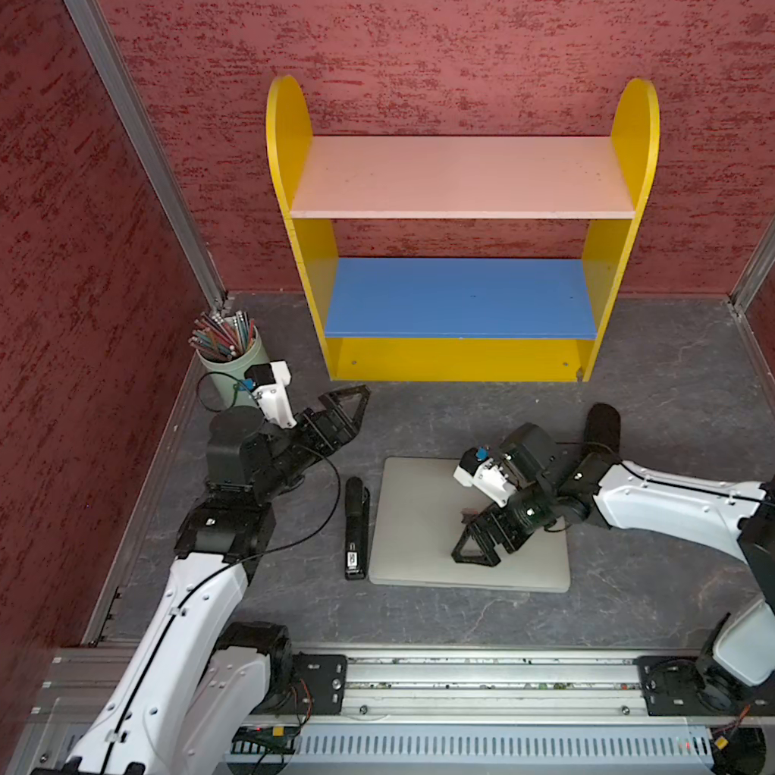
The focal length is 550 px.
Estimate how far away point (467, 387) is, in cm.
107.5
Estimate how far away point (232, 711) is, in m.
0.567
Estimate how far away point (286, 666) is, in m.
0.675
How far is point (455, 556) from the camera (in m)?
0.780
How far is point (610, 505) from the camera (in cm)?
61.2
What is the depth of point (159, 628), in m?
0.479
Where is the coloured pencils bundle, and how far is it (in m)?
(224, 337), 0.985 m
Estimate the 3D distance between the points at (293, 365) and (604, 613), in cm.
71.9
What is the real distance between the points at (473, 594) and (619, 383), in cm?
50.1
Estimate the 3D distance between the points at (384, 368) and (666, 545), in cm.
59.1
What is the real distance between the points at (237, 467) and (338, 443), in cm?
13.9
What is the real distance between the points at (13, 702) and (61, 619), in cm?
10.7
